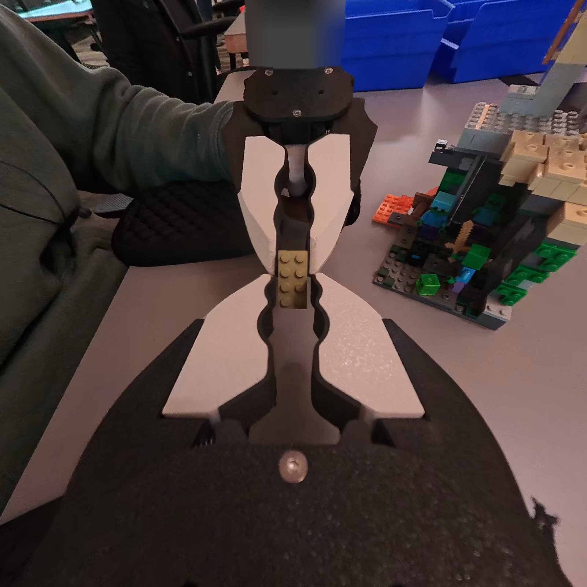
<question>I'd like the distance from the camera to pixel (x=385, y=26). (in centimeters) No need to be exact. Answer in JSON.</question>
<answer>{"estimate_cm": 40}</answer>
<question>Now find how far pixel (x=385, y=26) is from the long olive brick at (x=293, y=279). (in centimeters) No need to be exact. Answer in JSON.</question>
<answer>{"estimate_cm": 52}</answer>
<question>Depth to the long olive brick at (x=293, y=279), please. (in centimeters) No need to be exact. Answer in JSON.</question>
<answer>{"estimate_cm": 14}</answer>
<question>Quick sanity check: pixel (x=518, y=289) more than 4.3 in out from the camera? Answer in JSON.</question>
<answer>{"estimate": true}</answer>
